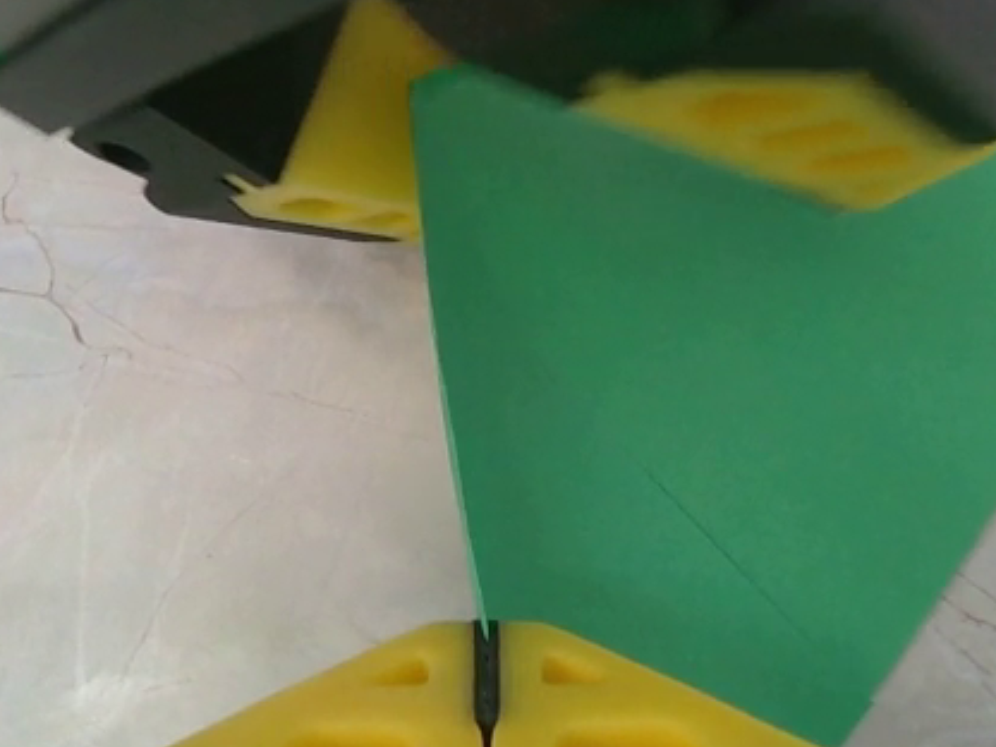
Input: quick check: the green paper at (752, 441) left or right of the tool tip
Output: Right.
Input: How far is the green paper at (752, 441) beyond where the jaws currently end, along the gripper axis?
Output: 1.7in.
